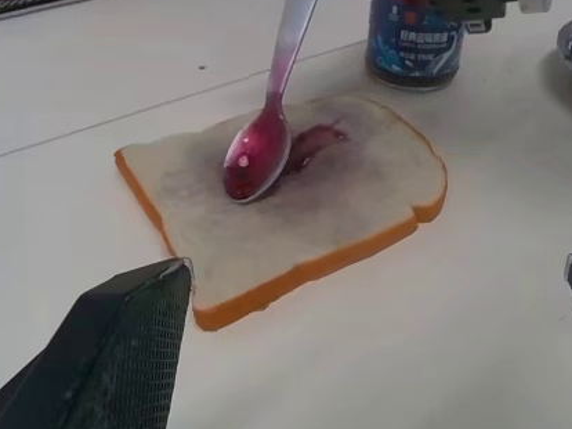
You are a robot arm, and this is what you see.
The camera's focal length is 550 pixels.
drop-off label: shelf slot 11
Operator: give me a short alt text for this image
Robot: A spoon spreads dark red jam on a slice of white bread lying on a white surface.
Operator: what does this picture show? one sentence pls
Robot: It shows jam being spread on a slice of bread with a spoon, with a blue printed container in the background.
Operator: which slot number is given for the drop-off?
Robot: Slot 11
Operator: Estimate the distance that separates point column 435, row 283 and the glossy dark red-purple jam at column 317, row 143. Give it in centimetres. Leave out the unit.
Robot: 8.8
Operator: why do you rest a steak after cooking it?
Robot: Resting helps the meat hold on to its juices when it's cut.
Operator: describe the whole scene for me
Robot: A slice of white bread with a brown crust lies on a white surface, with a spoon smearing dark red jam across it. A blue container with printed text stands behind the bread. A dark, textured gripper finger shows at the lower left.
